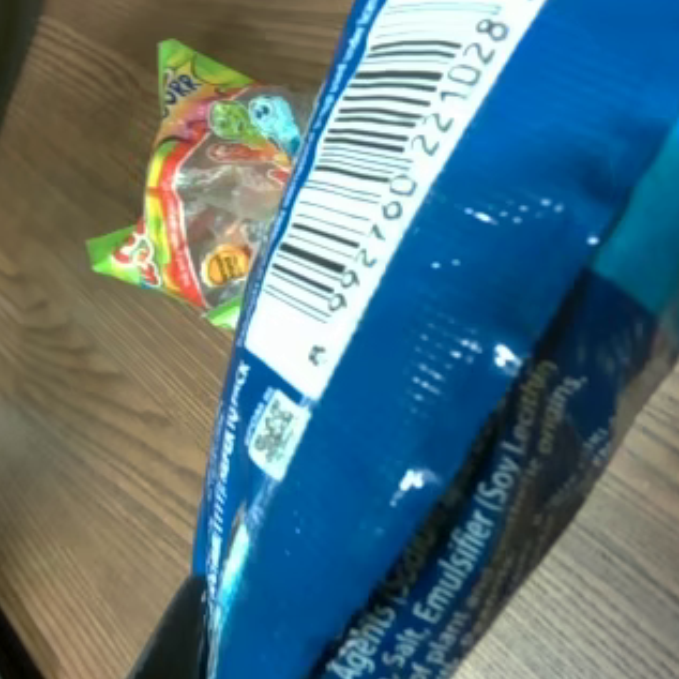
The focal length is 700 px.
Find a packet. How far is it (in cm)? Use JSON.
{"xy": [230, 140], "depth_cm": 30.8}
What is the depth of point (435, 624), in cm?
6.0
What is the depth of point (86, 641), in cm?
42.4
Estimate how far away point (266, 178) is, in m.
0.297
